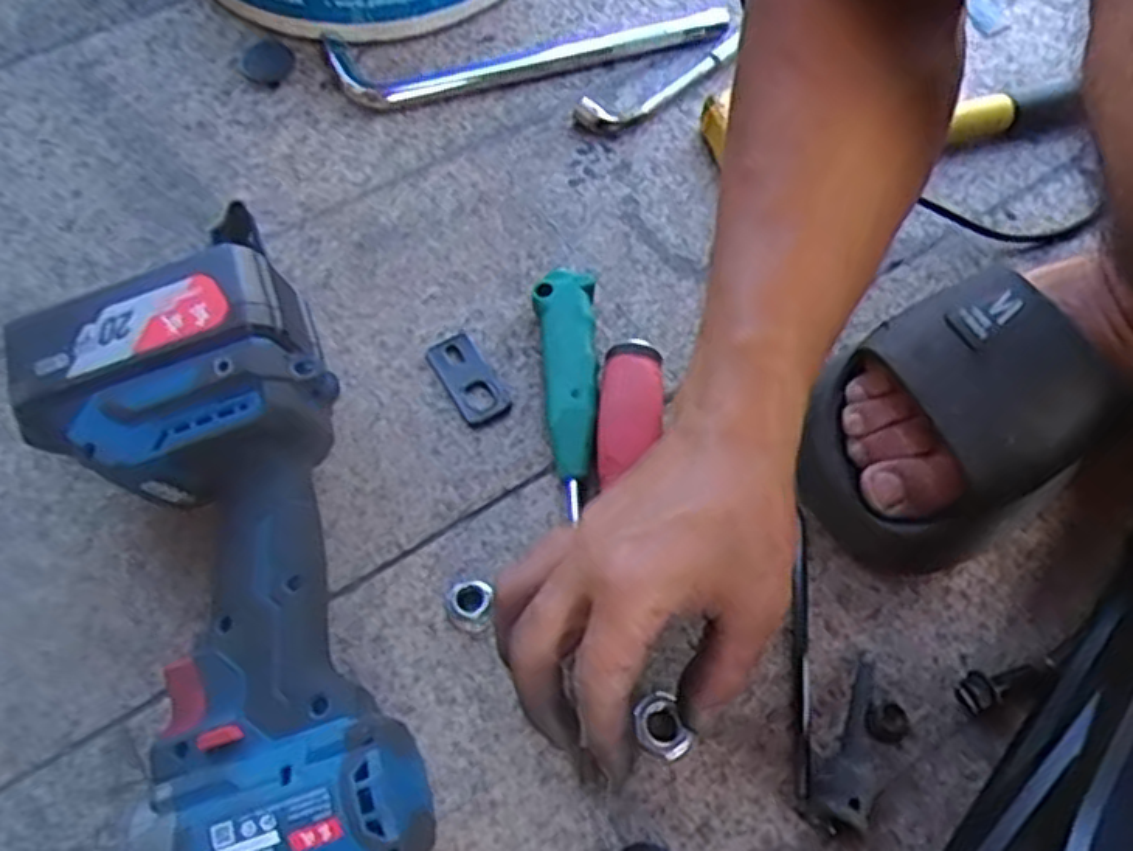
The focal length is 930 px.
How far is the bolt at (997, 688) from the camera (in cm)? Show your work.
Edge pixels: (958, 703), (1029, 664)
True span ≈ 3.6 cm
Apparent span = √((1029 − 958)² + (703 − 664)²) = 81 px
Depth = focal length × true span ÷ apparent span = 930 × 3.6 ÷ 81 = 41.3 cm
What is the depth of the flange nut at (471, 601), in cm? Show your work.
Edge pixels: (448, 599), (493, 599)
True span ≈ 2.0 cm
Apparent span = 493 − 448 = 45 px
Depth = focal length × true span ÷ apparent span = 930 × 2.0 ÷ 45 = 41.3 cm
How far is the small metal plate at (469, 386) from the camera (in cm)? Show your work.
Edge pixels: (445, 338), (495, 421)
True span ≈ 4.9 cm
Apparent span = √((495 − 445)² + (421 − 338)²) = 97 px
Depth = focal length × true span ÷ apparent span = 930 × 4.9 ÷ 97 = 47.0 cm
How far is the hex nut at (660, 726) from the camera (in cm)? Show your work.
Edge pixels: (645, 695), (677, 760)
True span ≈ 3.0 cm
Apparent span = √((677 − 645)² + (760 − 695)²) = 72 px
Depth = focal length × true span ÷ apparent span = 930 × 3.0 ÷ 72 = 38.8 cm
